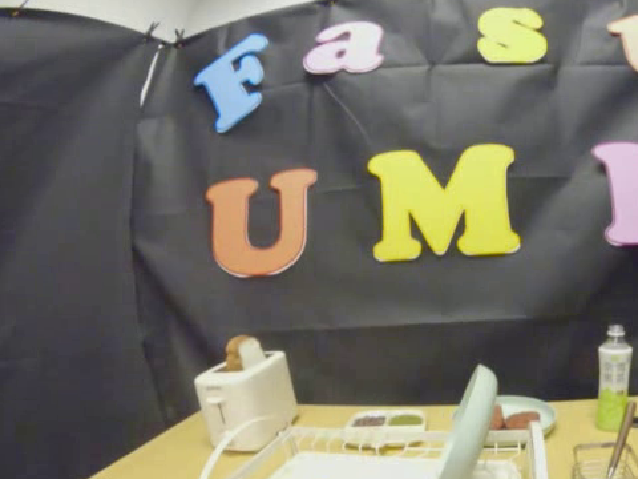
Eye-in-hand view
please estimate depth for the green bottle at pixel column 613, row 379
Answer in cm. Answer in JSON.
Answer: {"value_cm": 55.6}
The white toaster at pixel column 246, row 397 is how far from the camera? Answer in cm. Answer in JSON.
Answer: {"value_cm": 72.0}
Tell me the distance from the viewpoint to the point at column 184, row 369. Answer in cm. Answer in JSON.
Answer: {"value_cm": 116.4}
